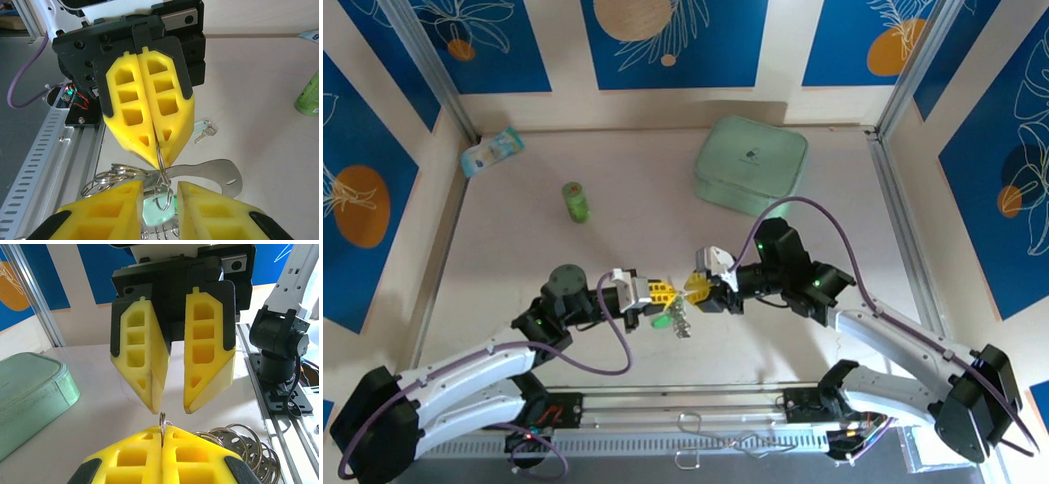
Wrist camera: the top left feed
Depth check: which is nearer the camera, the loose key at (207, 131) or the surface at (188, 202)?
surface at (188, 202)

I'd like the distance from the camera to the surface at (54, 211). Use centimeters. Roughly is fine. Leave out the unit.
29

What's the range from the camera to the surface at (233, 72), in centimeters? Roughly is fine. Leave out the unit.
50

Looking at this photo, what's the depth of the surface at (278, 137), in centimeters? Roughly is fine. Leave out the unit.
37

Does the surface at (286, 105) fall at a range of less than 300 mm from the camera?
no

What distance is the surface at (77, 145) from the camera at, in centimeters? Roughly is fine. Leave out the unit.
36

